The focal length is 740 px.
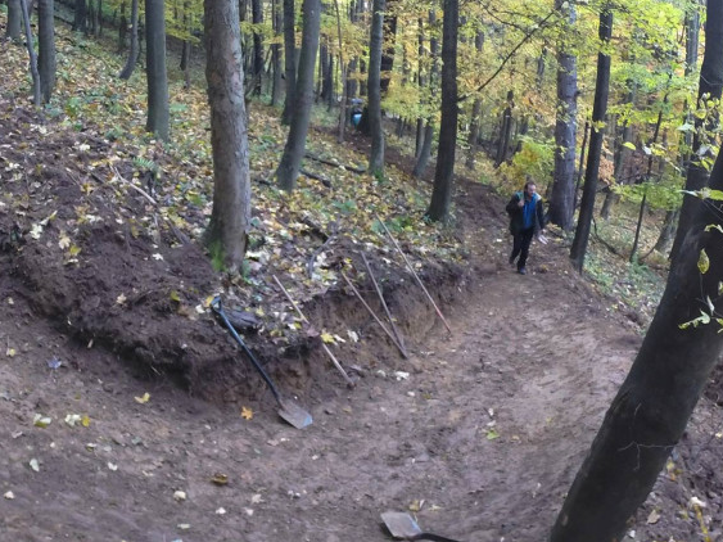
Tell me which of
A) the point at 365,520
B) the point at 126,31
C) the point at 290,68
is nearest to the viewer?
the point at 365,520

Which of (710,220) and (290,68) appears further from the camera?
(290,68)

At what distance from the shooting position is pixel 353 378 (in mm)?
9066

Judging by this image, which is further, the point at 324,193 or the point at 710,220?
the point at 324,193

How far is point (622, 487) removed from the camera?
484 cm

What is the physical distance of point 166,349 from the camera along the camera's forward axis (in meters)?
7.53

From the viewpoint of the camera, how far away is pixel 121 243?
27.1ft

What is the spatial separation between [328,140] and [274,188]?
733 cm

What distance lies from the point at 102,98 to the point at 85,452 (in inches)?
350

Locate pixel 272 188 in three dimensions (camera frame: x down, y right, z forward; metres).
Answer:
(-1.35, -1.45, 11.92)

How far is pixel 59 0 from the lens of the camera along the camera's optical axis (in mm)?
30063

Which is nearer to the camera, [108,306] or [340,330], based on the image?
[108,306]

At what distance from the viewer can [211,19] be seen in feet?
27.1

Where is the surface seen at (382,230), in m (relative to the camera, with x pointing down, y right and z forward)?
(-0.66, 0.31, 12.18)

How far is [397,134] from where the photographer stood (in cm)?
3017

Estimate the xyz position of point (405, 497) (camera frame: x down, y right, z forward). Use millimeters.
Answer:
(2070, 374, 7064)

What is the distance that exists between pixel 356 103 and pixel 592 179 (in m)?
9.67

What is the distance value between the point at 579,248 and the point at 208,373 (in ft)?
33.5

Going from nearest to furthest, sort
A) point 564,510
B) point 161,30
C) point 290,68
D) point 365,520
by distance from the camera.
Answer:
point 564,510 → point 365,520 → point 161,30 → point 290,68

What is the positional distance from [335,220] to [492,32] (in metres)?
9.40

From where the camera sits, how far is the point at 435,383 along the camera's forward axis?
964cm

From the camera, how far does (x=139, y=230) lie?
862 centimetres

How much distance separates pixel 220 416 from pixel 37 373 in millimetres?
1863
